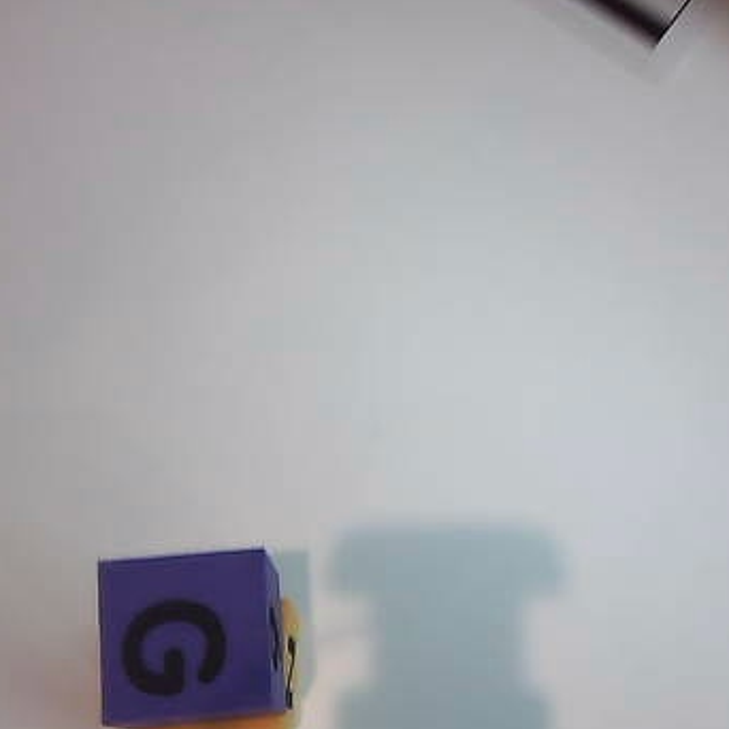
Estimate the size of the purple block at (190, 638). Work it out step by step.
Actual size ≈ 5.4 cm
Endpoints: (101, 646), (279, 631)
Size in the image = sqrt((279 - 101)^2 + (646 - 631)^2) = 179 px
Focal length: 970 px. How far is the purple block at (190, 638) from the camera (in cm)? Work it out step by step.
Distance = focal length * actual size / size in the image = 970 * 5.4 / 179 = 29.3 cm
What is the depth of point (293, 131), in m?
0.45
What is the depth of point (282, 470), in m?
0.41
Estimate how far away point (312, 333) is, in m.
0.43
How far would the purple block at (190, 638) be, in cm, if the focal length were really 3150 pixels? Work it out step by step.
Distance = focal length * actual size / size in the image = 3150 * 5.4 / 179 = 95.0 cm
